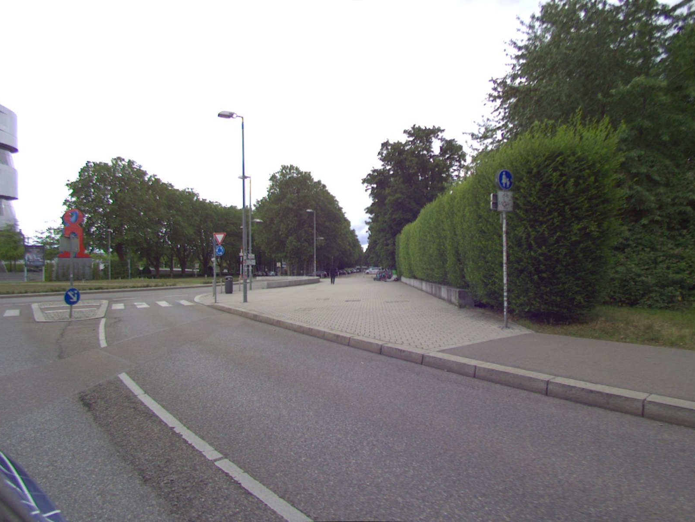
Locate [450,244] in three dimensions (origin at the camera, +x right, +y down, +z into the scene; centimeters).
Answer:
(349, -54, 1453)

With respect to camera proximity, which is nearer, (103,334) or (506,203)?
(506,203)

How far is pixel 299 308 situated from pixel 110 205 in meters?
76.5

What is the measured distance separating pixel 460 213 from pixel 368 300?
449 centimetres

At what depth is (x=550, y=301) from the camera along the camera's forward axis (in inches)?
345

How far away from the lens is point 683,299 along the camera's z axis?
431 inches

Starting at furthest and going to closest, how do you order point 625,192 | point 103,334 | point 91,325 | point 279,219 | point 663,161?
point 279,219, point 663,161, point 91,325, point 103,334, point 625,192

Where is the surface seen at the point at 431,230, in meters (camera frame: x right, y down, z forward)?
(3.54, -1.23, 18.05)

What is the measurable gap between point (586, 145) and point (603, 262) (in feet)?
7.55

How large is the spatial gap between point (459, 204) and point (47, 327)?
11.9 meters

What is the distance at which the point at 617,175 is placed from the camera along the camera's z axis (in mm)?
8391

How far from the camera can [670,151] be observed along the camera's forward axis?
535 inches

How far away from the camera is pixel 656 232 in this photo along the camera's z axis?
12298mm

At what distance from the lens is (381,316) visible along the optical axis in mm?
10676

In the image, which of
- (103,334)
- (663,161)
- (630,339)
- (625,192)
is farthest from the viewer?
(663,161)

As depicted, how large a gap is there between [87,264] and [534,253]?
48843 mm

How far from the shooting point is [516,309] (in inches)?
421

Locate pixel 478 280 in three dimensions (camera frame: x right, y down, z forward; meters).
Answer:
(3.69, 0.54, 12.09)

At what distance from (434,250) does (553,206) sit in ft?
26.6

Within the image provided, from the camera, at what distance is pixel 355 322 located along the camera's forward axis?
9.69 metres

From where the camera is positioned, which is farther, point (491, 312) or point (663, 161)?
point (663, 161)

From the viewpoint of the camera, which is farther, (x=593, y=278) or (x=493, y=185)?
(x=493, y=185)

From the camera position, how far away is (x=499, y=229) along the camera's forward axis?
10.0 meters
